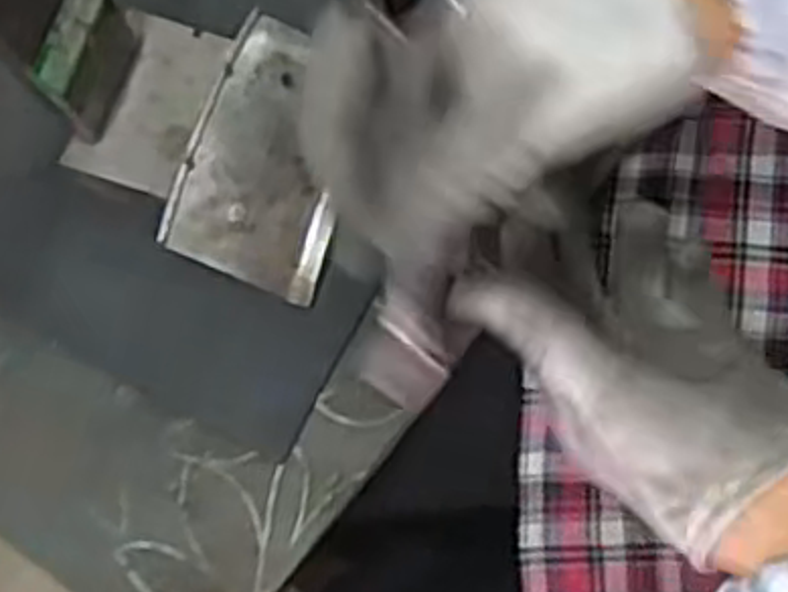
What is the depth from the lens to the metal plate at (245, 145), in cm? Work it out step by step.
Edge pixels: (303, 33), (211, 271)
Physical size parallel to the image plane: about 9.0 cm
Size in the image = sqrt((303 - 211)^2 + (271 - 33)^2) = 255 px
Focal length: about 1230 px
Distance from the camera = focal length * physical size / size in the image = 1230 * 9.0 / 255 = 43.4 cm
